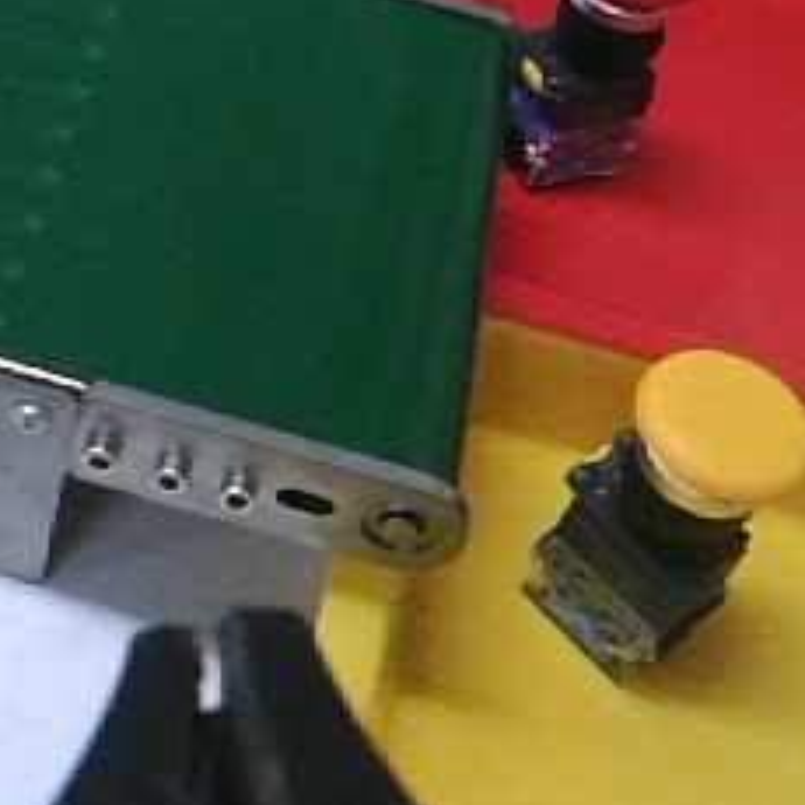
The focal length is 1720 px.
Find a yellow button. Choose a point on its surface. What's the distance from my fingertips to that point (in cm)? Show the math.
Where the fingertips would meet: pixel (253, 758), depth ≈ 11.7 cm
Yellow button: pixel (722, 428), depth ≈ 35.4 cm
Ahead = object depth - fingertip depth = 35.4 - 11.7 = 23.7 cm
Right of the fingertips ≈ 10.2 cm
Down from the fingertips ≈ -0.3 cm
Distance = sqrt(ahead^2 + right^2 + down^2) = sqrt(23.7^2 + 10.2^2 + (-0.3)^2) = 25.8 cm
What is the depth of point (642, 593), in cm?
38.0
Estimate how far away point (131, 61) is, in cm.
40.7
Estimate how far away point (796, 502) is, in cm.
44.0
